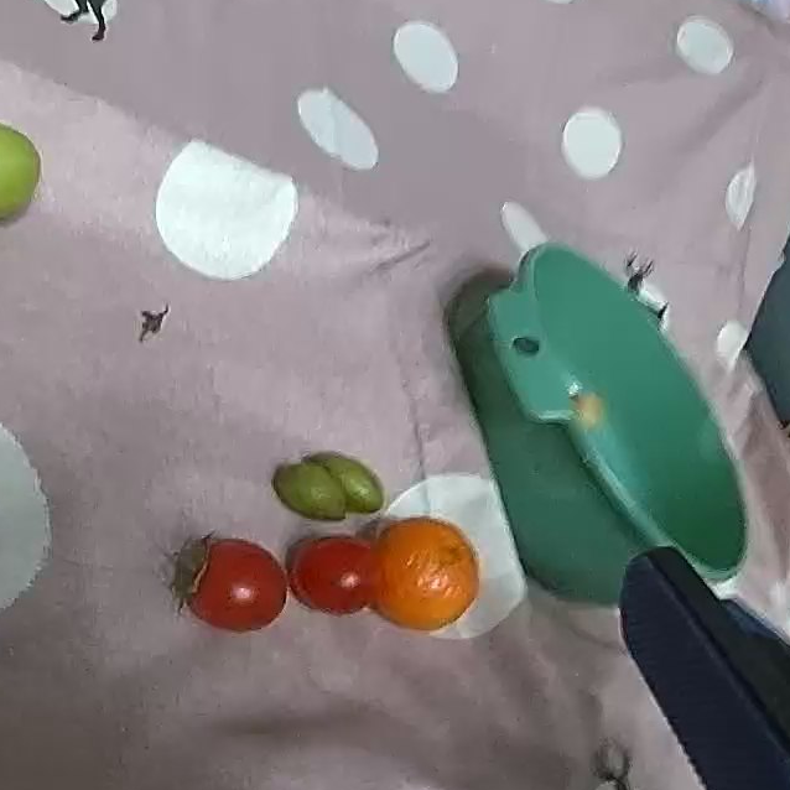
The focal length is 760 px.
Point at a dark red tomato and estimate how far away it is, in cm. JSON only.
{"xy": [334, 570], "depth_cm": 25.3}
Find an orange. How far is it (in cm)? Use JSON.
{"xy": [431, 576], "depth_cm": 26.2}
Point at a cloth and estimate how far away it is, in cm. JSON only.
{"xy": [321, 5], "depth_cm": 57.1}
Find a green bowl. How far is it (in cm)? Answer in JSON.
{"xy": [609, 380], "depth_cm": 46.8}
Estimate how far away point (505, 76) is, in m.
0.68
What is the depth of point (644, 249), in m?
0.72
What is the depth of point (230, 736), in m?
0.21
